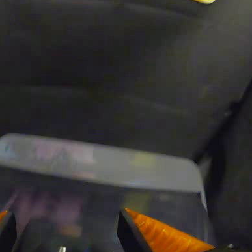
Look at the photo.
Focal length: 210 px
(1) checking depth order, pixel column 112, row 37 or pixel column 229, row 155 nearer the camera?
Solution: pixel column 112, row 37
(2) I'd like the distance from the camera to pixel column 146, row 87. Use centimetres.
Solution: 67.3
(3) Can you tell how far pixel column 88, row 105 is from the camera? Use centimetres.
Solution: 70.0
(4) Give the depth of pixel column 208, row 86 relative to the camera. Use centimetres.
Solution: 69.0
(5) I need the actual distance from pixel column 146, row 87 to pixel column 89, row 89, not the on-screen one. Use centimetres.
Solution: 18.6
(6) What distance is pixel column 89, row 89 from the camera at? Use centimetres.
Solution: 65.9
